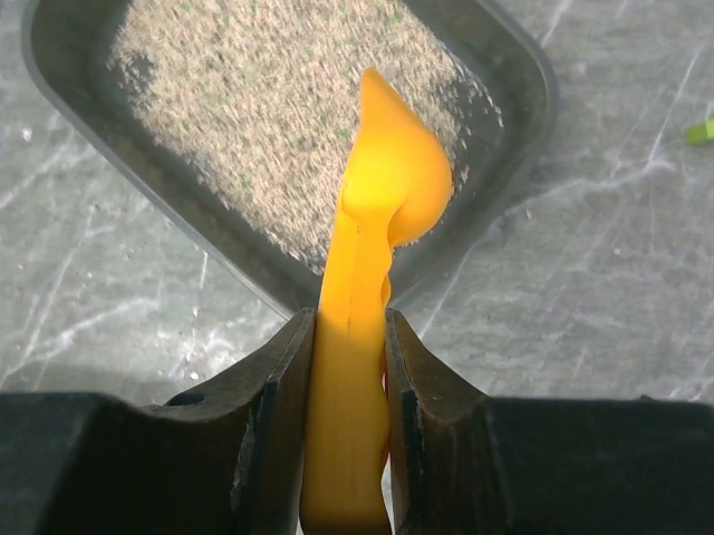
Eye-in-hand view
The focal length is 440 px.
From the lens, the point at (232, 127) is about 35.7 cm away.
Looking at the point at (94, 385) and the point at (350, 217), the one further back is the point at (94, 385).
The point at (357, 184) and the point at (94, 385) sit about 35.2 cm from each other.
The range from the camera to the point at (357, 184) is 17.0 cm.
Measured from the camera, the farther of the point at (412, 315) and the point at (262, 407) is the point at (412, 315).
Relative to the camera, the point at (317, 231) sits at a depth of 36.2 cm.
